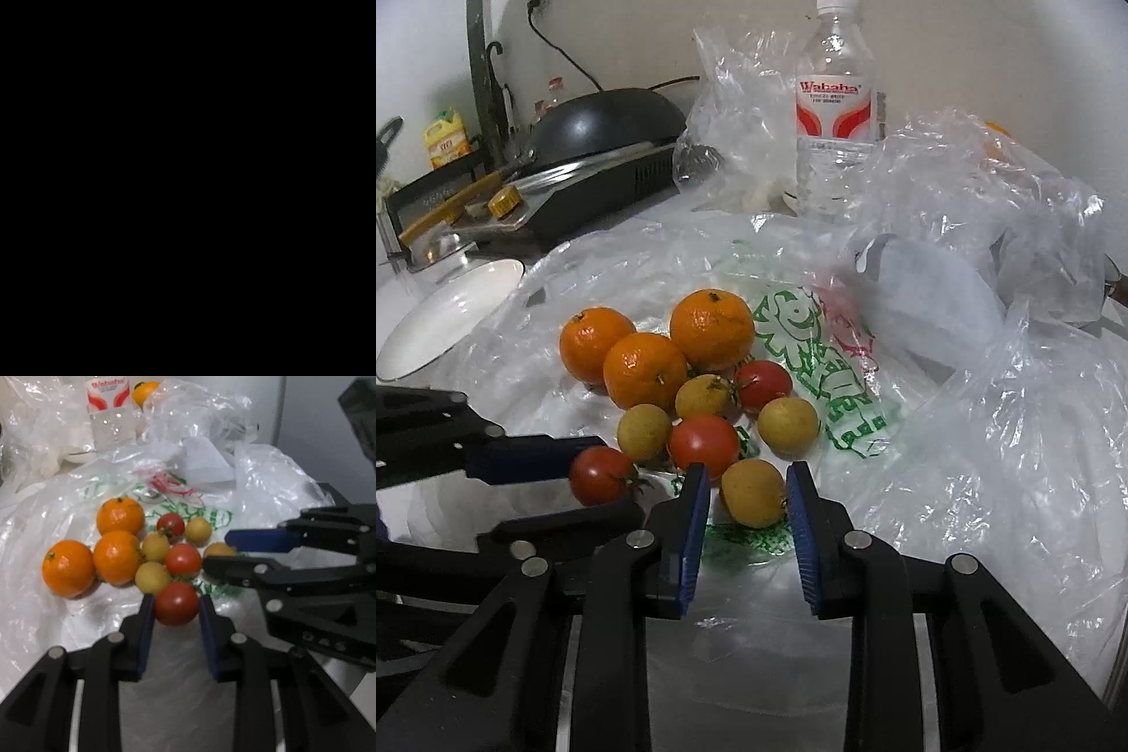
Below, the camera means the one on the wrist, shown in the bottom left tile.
The red tomato near (176,604) has a width of 0.024m.
The estimated depth of the red tomato near (176,604) from the camera is 0.106m.
